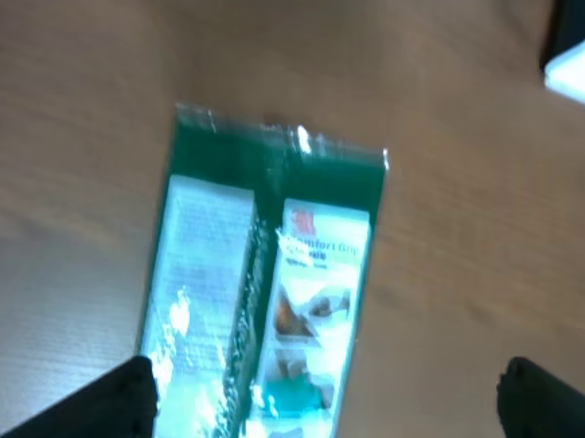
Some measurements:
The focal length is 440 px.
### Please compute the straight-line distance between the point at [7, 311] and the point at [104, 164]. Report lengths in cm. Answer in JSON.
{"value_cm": 9.7}

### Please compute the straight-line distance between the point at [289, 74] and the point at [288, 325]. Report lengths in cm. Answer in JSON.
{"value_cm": 16.2}

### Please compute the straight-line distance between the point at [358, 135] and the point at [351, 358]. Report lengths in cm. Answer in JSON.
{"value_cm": 15.8}

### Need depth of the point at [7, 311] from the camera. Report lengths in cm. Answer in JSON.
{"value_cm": 25.5}

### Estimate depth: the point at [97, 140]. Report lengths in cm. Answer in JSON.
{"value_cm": 26.1}

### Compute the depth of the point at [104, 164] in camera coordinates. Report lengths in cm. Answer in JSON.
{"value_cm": 26.2}

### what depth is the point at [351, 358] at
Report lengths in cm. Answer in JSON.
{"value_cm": 30.9}

